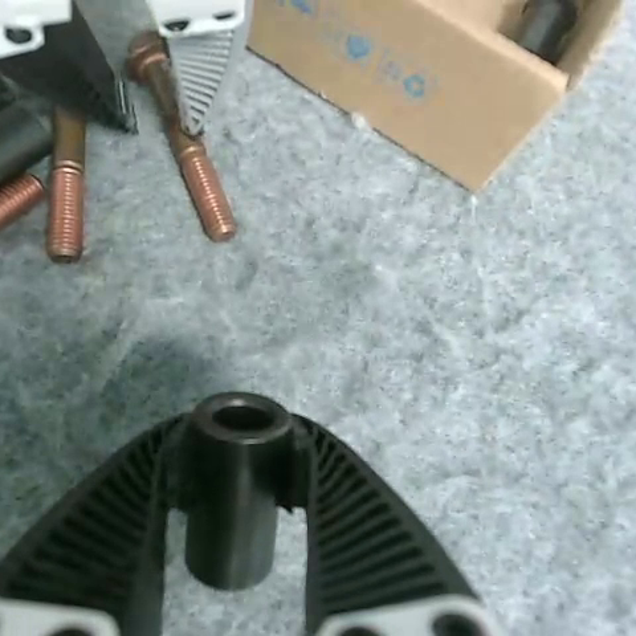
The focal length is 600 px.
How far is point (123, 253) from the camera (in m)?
0.178
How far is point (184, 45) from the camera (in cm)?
14.7
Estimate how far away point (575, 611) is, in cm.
15.8
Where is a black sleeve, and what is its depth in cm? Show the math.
Position in the image: (232, 502)
Edge pixels: (231, 590), (249, 394)
Span in the image = √((249 − 231)² + (590 − 394)²) = 197 px
Actual span ≈ 3.8 cm
Depth = focal length × actual span ÷ span in the image = 600 × 3.8 ÷ 197 = 11.6 cm
